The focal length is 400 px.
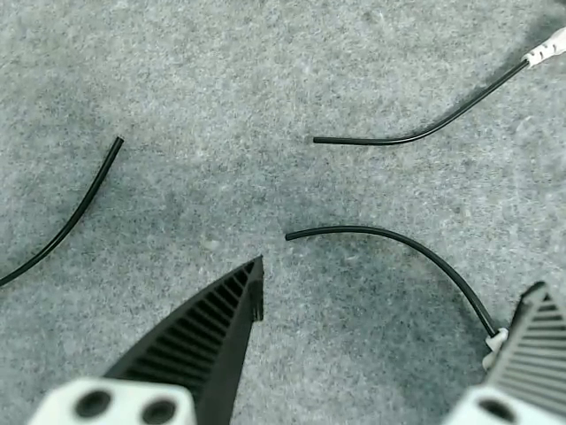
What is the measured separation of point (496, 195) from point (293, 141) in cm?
11.2

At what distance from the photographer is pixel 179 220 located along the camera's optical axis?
22.5 centimetres

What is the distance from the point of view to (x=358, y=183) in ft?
0.715

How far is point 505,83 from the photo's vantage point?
8.64 inches

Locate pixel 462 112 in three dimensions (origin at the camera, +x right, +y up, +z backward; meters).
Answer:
(0.098, 0.054, -0.218)

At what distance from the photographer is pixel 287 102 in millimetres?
230

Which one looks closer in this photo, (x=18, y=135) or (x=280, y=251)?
(x=280, y=251)

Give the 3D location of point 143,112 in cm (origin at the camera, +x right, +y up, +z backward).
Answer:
(-8.3, 6.0, -23.8)

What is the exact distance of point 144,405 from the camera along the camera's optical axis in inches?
2.75

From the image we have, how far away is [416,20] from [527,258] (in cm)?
14.4

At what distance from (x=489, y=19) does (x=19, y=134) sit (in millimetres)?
286

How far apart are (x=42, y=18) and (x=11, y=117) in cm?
6.8

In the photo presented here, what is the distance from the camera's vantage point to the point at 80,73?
0.247m

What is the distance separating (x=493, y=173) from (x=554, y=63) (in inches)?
2.84

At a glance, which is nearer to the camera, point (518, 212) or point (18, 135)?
point (518, 212)

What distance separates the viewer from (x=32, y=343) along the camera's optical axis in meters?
0.224

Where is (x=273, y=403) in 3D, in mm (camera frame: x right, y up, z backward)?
(-5, -97, -204)

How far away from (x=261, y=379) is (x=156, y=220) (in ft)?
0.338

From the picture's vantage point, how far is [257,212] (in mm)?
221

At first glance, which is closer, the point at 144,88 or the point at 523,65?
the point at 523,65

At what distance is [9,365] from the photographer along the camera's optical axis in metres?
0.223
